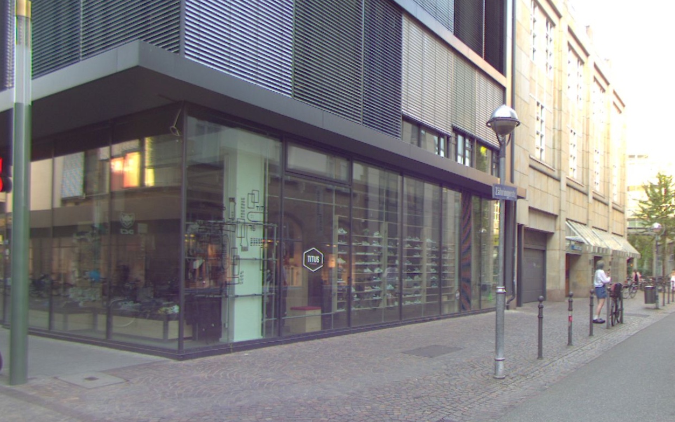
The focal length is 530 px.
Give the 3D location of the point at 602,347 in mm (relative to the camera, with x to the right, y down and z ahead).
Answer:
(4946, 2442, 9276)

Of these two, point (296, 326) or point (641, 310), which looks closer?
point (296, 326)

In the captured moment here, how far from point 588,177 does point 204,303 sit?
25.7 metres

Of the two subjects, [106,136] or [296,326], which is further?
[106,136]

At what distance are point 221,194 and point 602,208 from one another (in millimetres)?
28333

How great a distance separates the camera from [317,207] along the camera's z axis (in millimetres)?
21496

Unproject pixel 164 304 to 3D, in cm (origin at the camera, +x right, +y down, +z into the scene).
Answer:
(-303, 160, 971)

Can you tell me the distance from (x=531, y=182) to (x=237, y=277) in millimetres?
15219

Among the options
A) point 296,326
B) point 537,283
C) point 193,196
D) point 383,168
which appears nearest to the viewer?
point 296,326

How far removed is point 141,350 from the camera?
28.2ft

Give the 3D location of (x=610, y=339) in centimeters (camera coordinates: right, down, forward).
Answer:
(575, 259, 1045)

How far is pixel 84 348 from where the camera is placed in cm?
893

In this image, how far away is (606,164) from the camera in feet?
106

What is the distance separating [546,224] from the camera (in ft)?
76.3

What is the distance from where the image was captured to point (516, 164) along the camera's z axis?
776 inches

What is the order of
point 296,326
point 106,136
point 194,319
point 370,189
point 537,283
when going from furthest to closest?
point 370,189, point 537,283, point 106,136, point 296,326, point 194,319

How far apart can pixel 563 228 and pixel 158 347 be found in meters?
21.9

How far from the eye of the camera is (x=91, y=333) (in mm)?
9768

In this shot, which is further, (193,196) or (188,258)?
(193,196)

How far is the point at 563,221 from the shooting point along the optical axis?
25246mm

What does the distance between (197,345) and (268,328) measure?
63.7 inches

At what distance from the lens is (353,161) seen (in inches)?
492

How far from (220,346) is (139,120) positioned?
14.1ft
